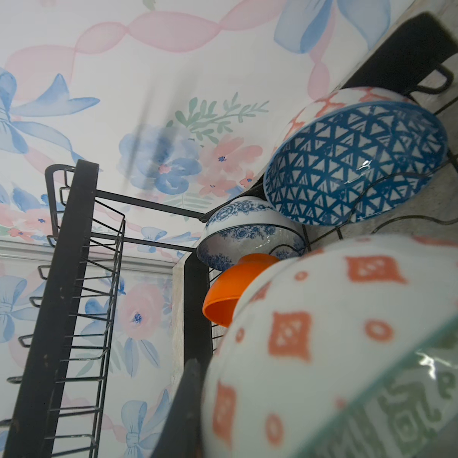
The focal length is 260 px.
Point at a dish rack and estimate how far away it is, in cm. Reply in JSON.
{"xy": [412, 54], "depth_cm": 16.7}
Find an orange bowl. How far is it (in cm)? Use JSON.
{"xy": [234, 280], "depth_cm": 23.1}
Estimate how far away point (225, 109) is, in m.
0.341
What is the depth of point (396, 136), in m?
0.194
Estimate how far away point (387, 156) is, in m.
0.208
